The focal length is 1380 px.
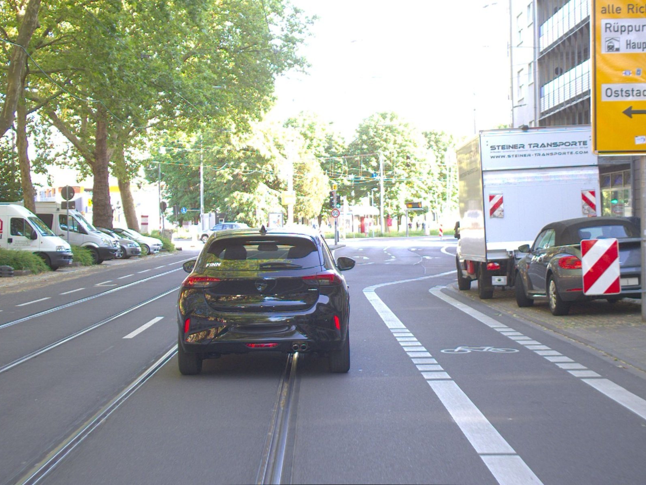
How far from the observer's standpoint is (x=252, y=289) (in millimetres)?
12895

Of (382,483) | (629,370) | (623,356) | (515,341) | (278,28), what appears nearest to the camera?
(382,483)

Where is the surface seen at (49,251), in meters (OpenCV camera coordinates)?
(-9.31, 0.32, 47.13)

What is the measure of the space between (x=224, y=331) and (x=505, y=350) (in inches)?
175

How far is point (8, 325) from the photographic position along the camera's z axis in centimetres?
2122

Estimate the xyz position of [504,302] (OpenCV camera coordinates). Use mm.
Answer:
(3361, 1093, 25593)

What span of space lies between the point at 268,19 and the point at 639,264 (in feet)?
171

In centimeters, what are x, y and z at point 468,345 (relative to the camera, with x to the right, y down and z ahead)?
(177, 124, 1676)

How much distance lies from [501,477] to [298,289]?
15.7ft

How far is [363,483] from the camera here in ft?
26.6

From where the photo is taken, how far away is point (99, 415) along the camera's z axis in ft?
36.6

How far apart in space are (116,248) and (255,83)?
2160cm

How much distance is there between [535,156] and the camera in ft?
82.6

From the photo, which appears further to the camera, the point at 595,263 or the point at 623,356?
the point at 595,263

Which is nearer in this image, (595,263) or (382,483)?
(382,483)

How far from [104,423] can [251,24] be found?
203 feet

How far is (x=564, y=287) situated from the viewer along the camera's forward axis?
70.2 ft

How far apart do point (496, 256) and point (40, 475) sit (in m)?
17.6

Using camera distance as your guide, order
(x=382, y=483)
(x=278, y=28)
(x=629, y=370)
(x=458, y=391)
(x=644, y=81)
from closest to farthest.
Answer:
(x=382, y=483), (x=458, y=391), (x=629, y=370), (x=644, y=81), (x=278, y=28)

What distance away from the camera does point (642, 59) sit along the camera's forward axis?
19.0 metres

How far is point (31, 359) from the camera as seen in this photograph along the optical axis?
15.9 m

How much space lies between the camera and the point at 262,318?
12.7m

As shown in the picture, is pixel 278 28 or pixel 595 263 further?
pixel 278 28
